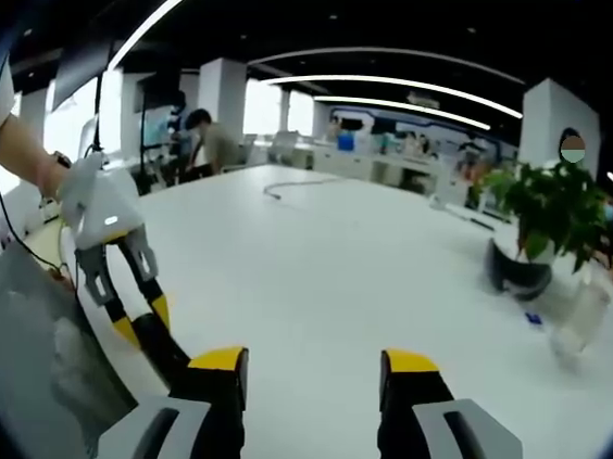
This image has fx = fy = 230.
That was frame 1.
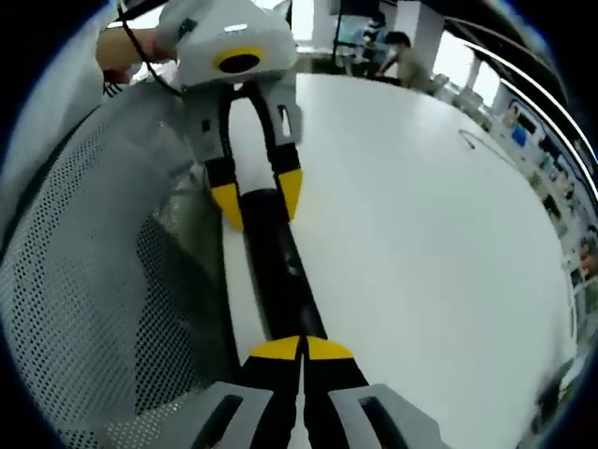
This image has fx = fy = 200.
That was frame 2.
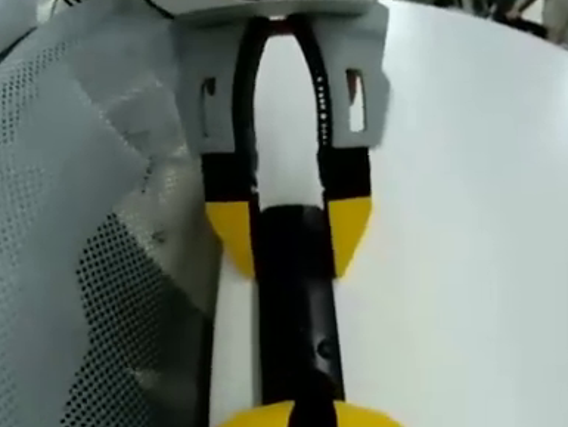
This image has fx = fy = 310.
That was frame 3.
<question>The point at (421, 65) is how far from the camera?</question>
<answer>roughly 31.6 cm</answer>
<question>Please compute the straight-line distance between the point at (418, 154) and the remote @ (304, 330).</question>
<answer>roughly 16.1 cm</answer>
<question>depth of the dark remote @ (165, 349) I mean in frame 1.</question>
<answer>roughly 19.1 cm</answer>
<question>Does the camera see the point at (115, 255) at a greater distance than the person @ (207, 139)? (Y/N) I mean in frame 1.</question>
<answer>N</answer>
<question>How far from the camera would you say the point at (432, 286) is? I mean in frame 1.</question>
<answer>roughly 35.1 cm</answer>
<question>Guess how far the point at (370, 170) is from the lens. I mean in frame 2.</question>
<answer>roughly 23.3 cm</answer>
